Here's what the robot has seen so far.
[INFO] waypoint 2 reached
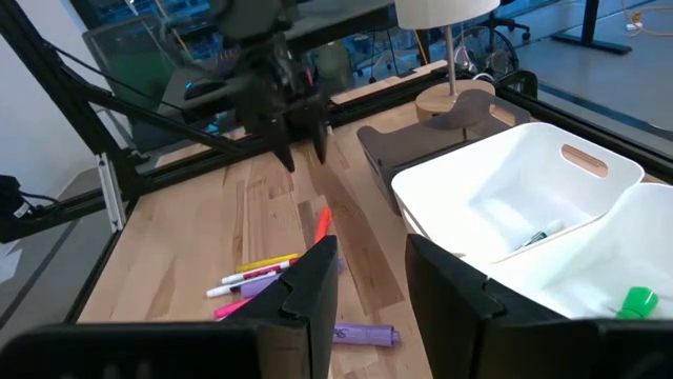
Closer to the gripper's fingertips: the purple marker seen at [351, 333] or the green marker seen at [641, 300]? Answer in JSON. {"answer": "purple marker"}
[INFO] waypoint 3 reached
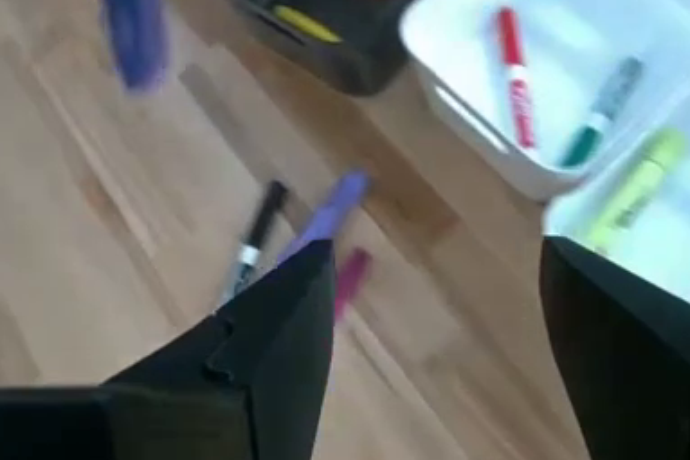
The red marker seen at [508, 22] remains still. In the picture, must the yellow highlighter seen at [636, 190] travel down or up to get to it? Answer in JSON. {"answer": "up"}
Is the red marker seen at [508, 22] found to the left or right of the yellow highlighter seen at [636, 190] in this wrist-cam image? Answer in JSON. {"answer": "left"}
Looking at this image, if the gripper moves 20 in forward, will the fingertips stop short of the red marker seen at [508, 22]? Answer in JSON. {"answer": false}
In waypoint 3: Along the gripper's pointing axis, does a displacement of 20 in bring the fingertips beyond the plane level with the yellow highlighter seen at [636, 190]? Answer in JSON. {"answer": true}
